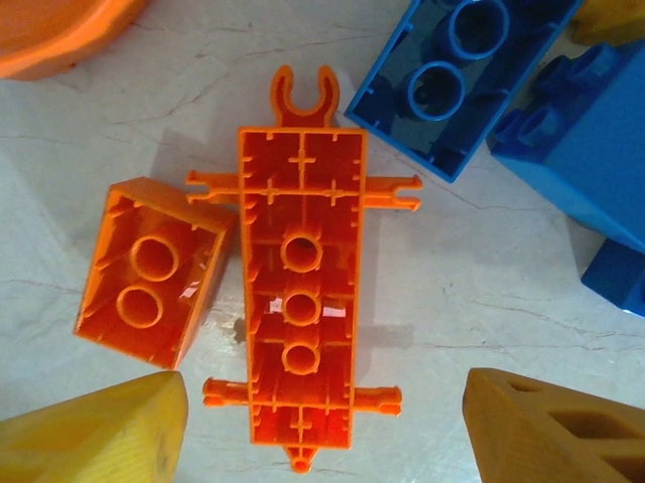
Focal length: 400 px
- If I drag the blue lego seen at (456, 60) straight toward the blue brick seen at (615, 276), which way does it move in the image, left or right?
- right
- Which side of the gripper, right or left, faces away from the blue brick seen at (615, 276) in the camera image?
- left
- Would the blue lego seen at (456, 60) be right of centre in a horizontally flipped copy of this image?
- no
